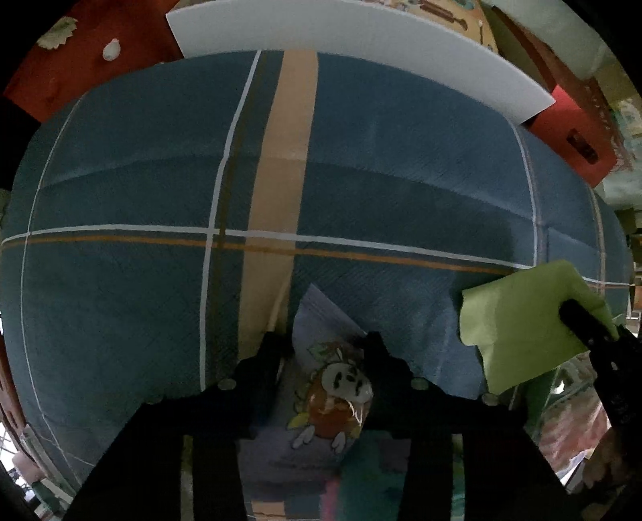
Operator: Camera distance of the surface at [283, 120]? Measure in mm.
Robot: 125 millimeters
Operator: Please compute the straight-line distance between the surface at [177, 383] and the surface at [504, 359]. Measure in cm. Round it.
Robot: 22 centimeters
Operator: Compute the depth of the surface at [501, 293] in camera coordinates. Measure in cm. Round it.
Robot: 13 centimeters
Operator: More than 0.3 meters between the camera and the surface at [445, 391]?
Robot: no
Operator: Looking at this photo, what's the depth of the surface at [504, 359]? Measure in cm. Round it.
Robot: 13 centimeters
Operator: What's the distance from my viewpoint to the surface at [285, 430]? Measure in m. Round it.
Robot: 0.09 meters
